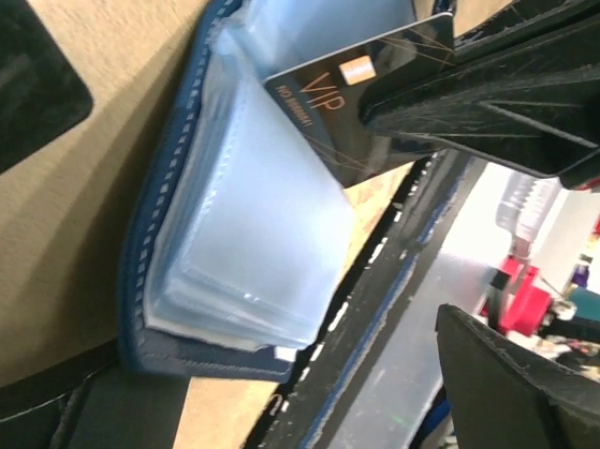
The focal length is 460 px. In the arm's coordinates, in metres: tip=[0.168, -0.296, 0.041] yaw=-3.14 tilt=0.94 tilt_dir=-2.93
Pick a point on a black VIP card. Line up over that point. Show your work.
Black VIP card: pixel (318, 89)
Where the gripper would land: (292, 299)
Offset right in the picture ≈ 0.025 m
Offset up in the picture ≈ 0.062 m
Picture right, in the arm's axes = (cos(yaw), sin(yaw)) = (cos(-3.14), sin(-3.14)) = (-1.000, -0.002)
Picture up, in the arm's axes = (-sin(yaw), cos(yaw)) = (0.002, -1.000)
Move = offset right · picture right + offset up · picture up = 0.025 · (-1.000, -0.002) + 0.062 · (0.002, -1.000) = (-0.025, -0.062) m
Target = tip + move = (0.168, -0.296) + (-0.025, -0.062) = (0.143, -0.358) m
Distance to move = √((-0.025)² + (-0.062)²) = 0.067 m
Lined up before the move (within 0.02 m)? 0.067 ≥ 0.02, so no
